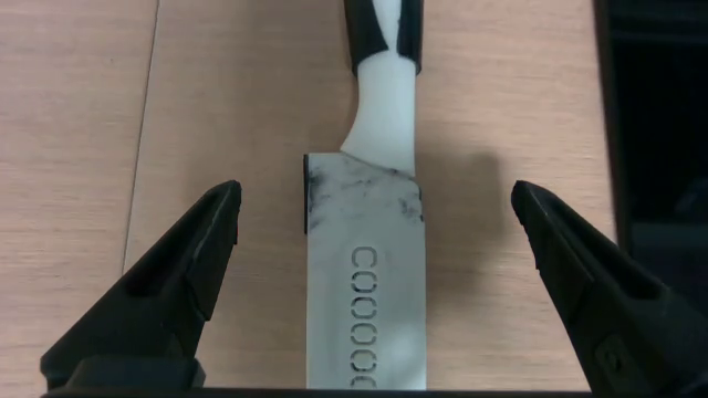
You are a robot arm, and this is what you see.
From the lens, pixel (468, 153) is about 6 inches away.
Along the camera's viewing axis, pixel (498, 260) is 6 inches out.
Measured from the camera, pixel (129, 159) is 7 inches away.
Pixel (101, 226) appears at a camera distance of 6 inches.
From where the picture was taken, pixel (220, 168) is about 6 inches away.
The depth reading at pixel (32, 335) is 6 inches.
